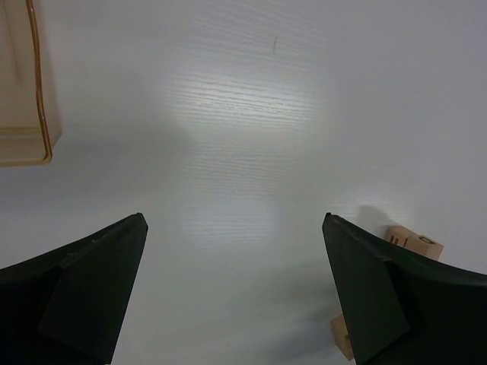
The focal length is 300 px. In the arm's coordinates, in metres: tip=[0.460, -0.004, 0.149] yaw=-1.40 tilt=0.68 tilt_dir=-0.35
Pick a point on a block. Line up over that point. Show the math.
Block: at (421, 245)
Going straight down, the gripper lands at: (183, 164)
Offset right in the image ~ 0.277 m
Offset up in the image ~ -0.121 m
Image right, in the arm's axes = (cos(yaw), sin(yaw)) = (cos(-1.40), sin(-1.40)) = (0.170, -0.985)
Image up, in the arm's axes = (-sin(yaw), cos(yaw)) = (0.985, 0.170)
Move = offset right * image right + offset up * image up = 0.277 * (0.170, -0.985) + (-0.121) * (0.985, 0.170) = (-0.072, -0.293) m
Goal = tip + move = (0.460, -0.004) + (-0.072, -0.293) = (0.388, -0.297) m
Length of the move = sqrt((-0.072)**2 + (-0.293)**2) = 0.302 m
Lined up before the move (within 0.02 m)? 0.302 >= 0.02, so no
